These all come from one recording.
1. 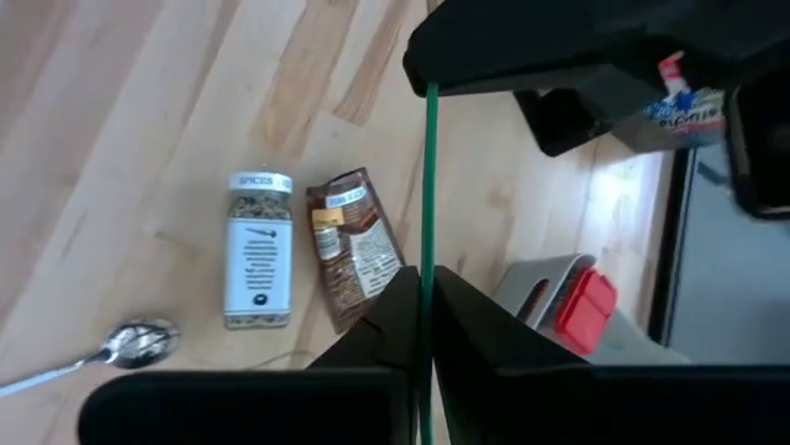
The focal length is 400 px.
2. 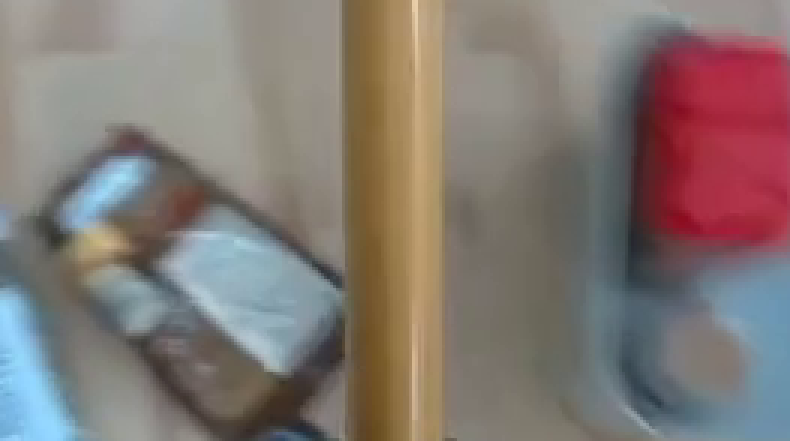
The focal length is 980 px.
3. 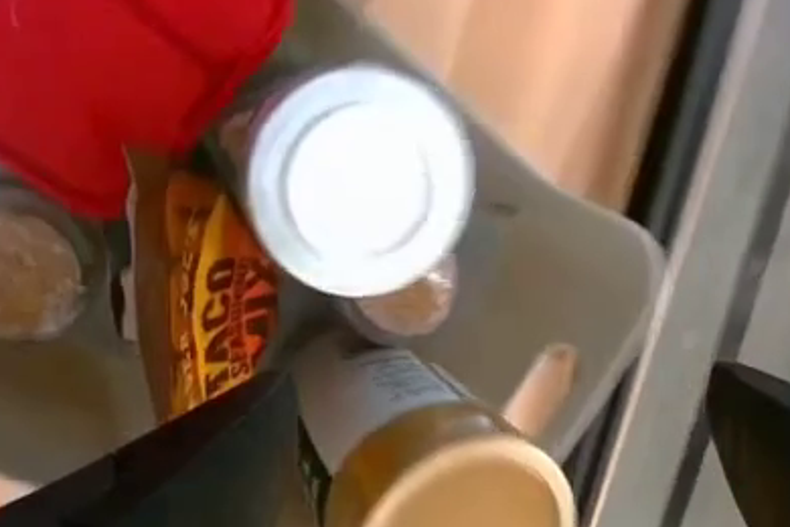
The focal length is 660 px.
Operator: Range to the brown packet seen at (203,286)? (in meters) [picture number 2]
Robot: About 0.364 metres.
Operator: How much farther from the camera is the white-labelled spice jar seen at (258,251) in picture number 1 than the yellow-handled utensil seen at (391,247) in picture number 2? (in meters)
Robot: 0.183 metres.
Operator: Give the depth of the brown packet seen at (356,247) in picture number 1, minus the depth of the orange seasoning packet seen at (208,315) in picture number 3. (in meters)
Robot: 0.186 metres.
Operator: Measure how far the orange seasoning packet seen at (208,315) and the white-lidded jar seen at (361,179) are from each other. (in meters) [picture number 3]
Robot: About 0.047 metres.
